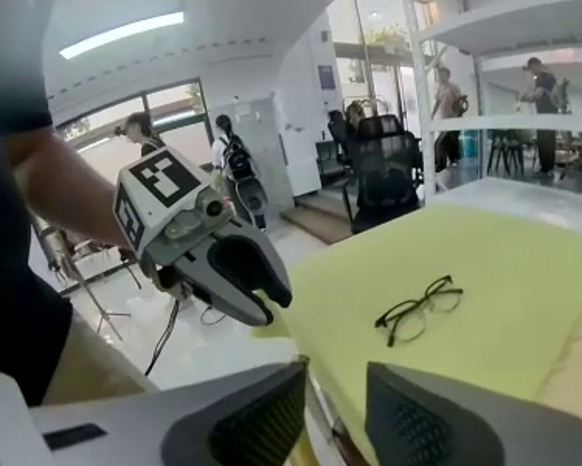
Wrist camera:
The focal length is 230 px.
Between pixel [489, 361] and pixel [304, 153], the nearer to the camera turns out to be pixel [489, 361].
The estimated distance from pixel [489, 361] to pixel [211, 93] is 438 cm.
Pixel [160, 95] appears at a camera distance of 351 cm.
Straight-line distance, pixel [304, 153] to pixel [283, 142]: 41 cm.
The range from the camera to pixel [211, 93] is 353 cm.
